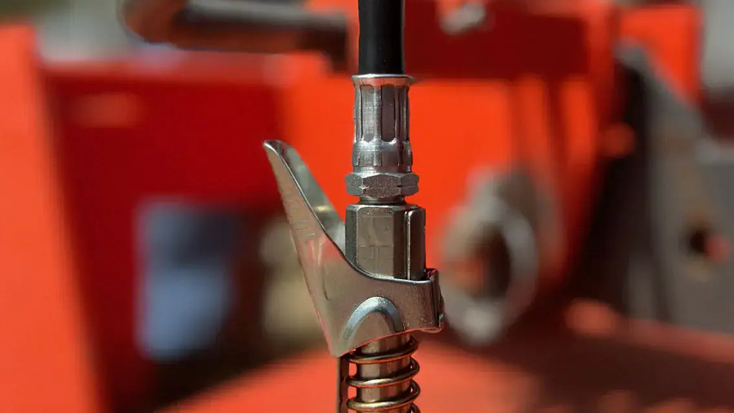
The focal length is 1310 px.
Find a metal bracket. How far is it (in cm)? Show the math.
Position in the image: (335, 274)
Opposite edges: (265, 143), (396, 334)
Span in pixels = sqrt((396 - 265)^2 + (334 - 143)^2) = 232 px
Real span ≈ 4.7 cm
Depth = focal length * real span / span in pixels = 1310 * 4.7 / 232 = 26.5 cm
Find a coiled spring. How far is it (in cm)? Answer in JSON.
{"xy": [384, 409], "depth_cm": 26.7}
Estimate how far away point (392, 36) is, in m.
0.259
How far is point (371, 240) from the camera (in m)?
0.265
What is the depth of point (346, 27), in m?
0.371
